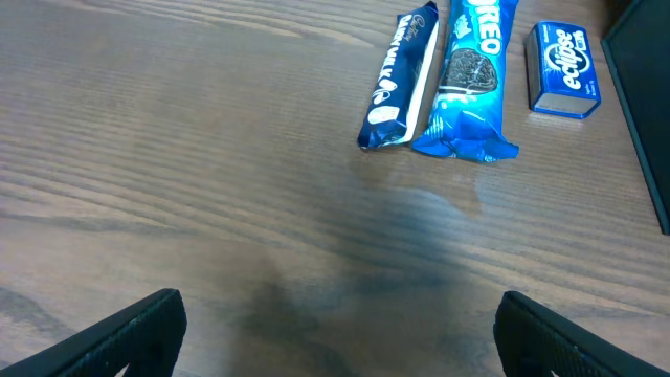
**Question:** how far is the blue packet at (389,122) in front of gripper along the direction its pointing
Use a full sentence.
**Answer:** The forward distance from the fingertips along the approach axis to the blue packet at (389,122) is 0.134 meters.

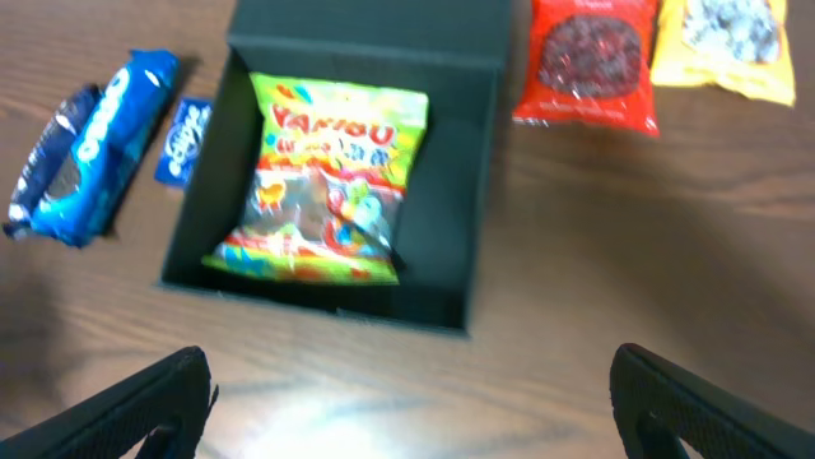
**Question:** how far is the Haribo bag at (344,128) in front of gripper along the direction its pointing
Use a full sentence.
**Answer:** The forward distance from the fingertips along the approach axis to the Haribo bag at (344,128) is 0.258 meters.

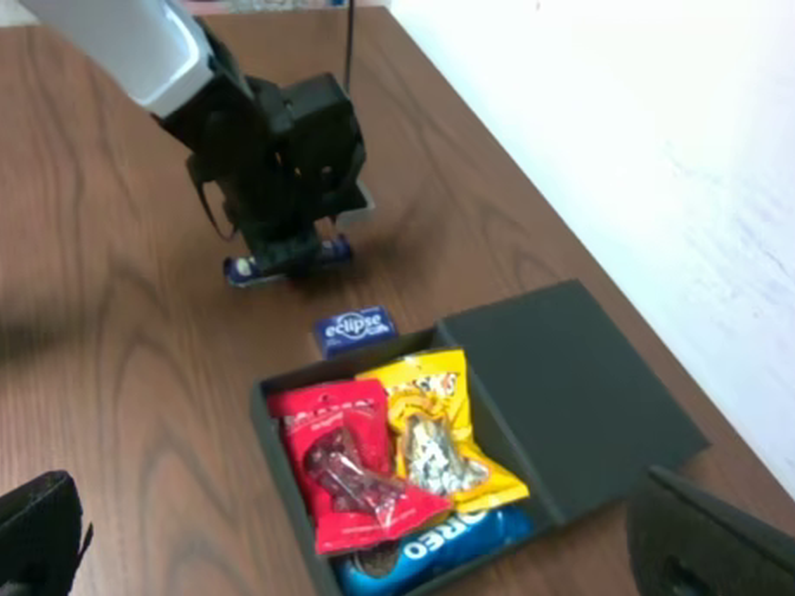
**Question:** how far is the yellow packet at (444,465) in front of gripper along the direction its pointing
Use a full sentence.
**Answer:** The forward distance from the fingertips along the approach axis to the yellow packet at (444,465) is 0.298 meters.

